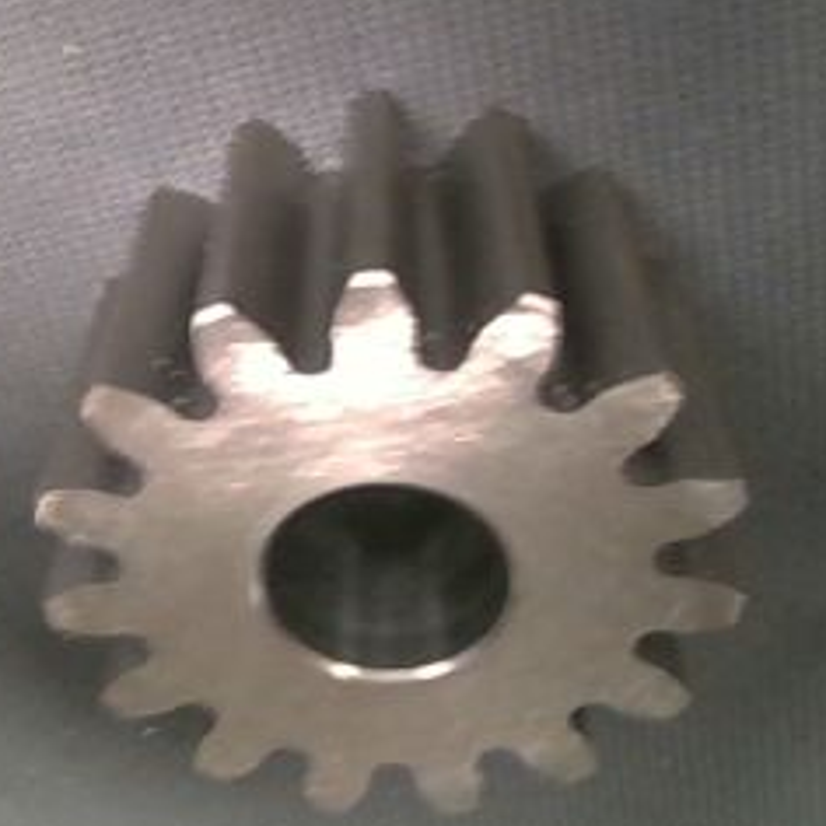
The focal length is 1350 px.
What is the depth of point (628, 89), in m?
0.09
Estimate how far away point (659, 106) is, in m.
0.09
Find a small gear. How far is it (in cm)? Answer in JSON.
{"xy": [383, 575], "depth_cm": 8.9}
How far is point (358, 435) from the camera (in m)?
0.07
